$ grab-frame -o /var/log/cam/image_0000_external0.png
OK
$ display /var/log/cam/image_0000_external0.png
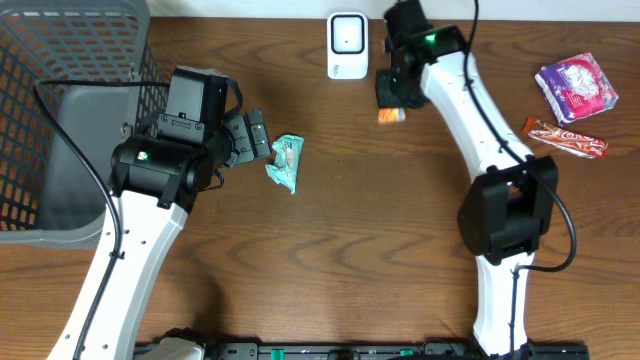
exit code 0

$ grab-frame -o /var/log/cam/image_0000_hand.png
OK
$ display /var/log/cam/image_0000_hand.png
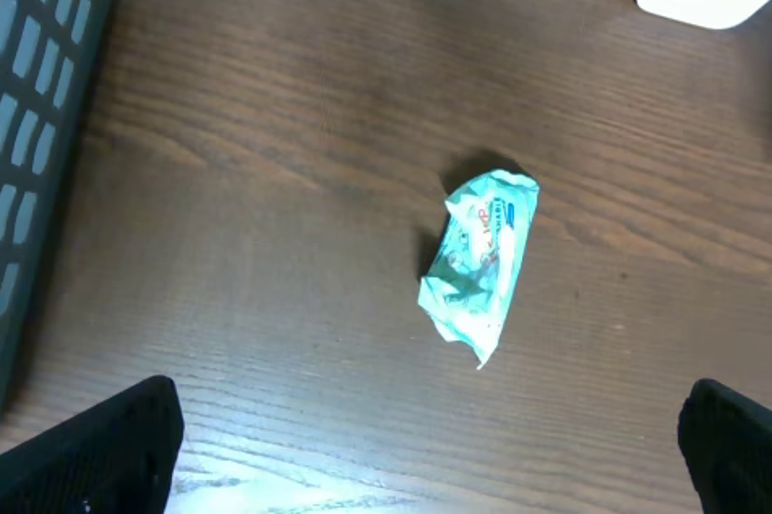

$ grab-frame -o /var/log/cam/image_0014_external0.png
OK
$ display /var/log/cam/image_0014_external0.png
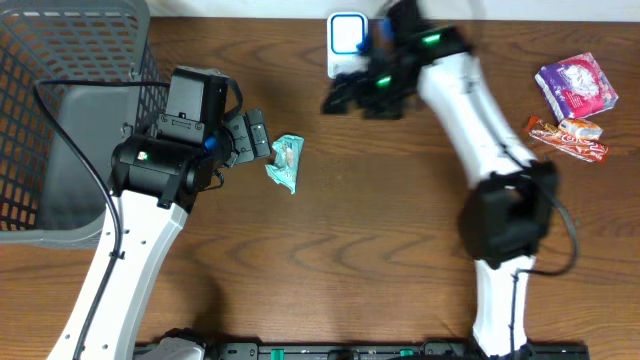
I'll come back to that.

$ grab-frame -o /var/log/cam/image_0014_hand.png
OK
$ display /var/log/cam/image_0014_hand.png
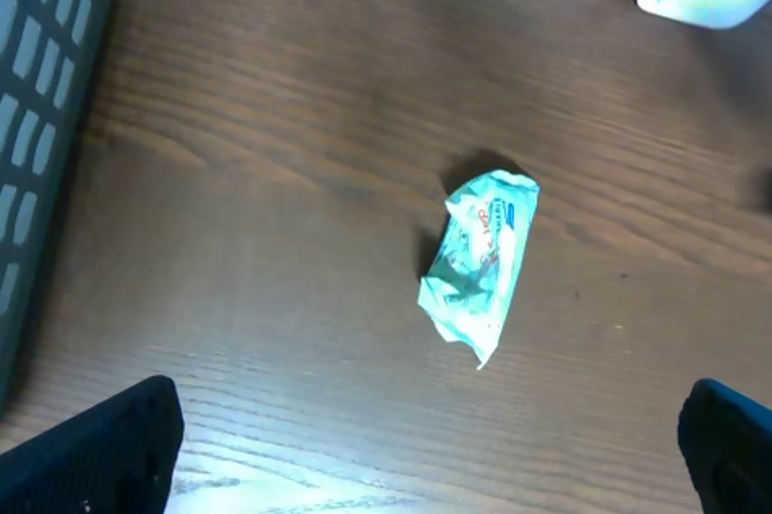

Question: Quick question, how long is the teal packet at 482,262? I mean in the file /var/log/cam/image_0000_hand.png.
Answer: 11.3 cm or so.

